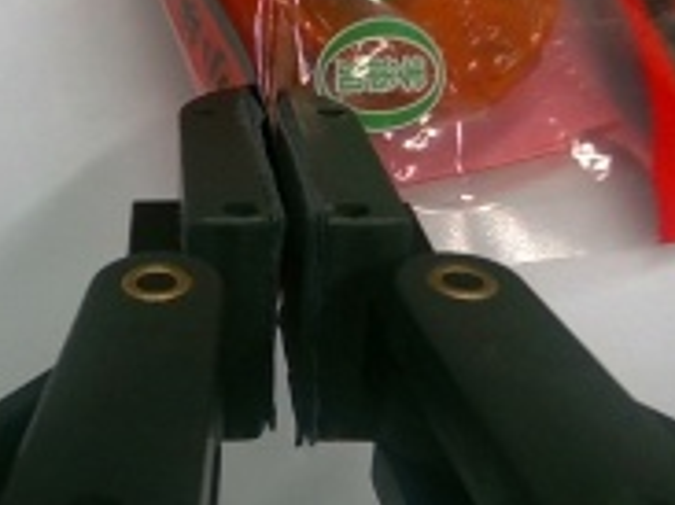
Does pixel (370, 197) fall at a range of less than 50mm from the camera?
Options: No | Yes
No
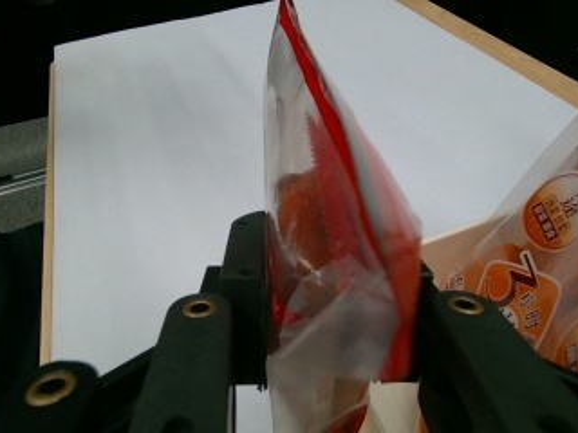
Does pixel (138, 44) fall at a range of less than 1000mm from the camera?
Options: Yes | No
Yes
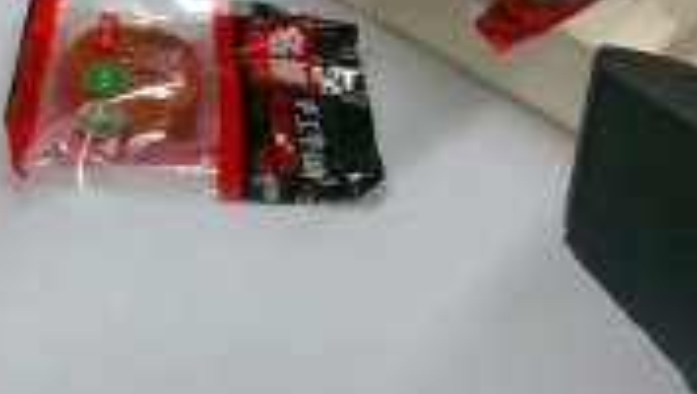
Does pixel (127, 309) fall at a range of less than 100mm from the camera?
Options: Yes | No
No
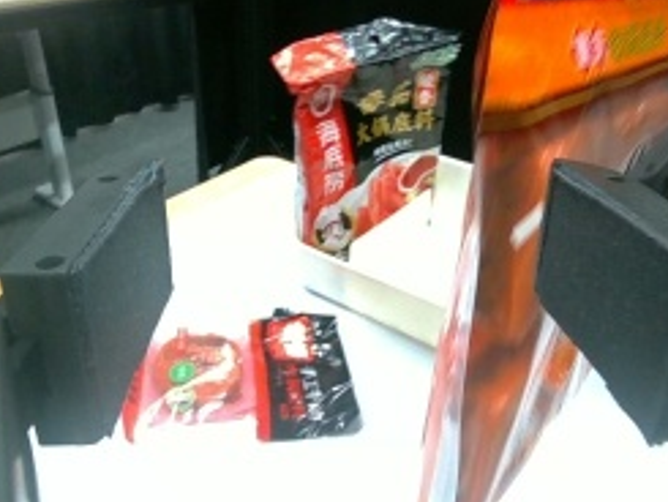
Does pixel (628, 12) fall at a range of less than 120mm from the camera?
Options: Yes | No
No
